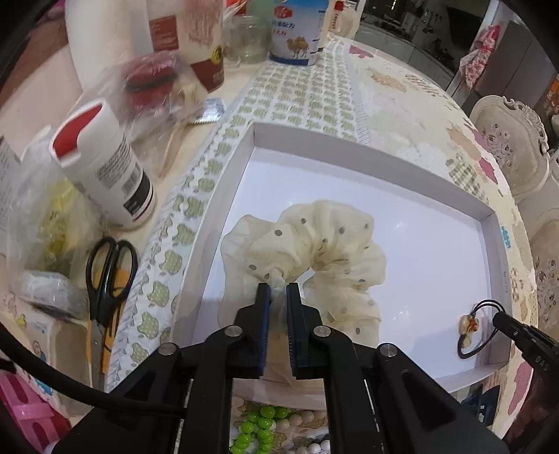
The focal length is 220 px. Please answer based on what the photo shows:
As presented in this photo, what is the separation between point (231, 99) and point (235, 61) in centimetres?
16.2

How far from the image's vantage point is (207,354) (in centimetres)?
6.1

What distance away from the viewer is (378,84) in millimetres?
338

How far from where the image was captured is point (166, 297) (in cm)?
13.7

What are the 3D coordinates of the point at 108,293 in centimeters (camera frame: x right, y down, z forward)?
(-13.8, 4.8, 12.9)

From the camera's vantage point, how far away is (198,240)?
0.420 feet

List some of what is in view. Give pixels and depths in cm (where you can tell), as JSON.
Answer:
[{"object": "black hair tie", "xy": [476, 332]}, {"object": "cream dotted scrunchie", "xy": [307, 251], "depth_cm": 13.0}, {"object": "white tray", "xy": [365, 151], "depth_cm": 18.6}]

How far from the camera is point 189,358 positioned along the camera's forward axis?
0.211 ft

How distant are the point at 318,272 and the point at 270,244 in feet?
0.12

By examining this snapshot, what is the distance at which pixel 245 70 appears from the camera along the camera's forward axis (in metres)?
0.30

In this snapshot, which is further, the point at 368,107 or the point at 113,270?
the point at 368,107

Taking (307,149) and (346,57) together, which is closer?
(307,149)

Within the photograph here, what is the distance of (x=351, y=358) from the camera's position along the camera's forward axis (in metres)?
0.06

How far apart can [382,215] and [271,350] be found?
0.15 meters

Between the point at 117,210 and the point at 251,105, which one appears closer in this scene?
the point at 117,210

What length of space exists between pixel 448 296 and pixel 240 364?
208mm

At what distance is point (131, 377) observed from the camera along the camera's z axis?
45mm

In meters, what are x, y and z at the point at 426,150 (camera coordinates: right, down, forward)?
(0.225, -0.130, 0.255)
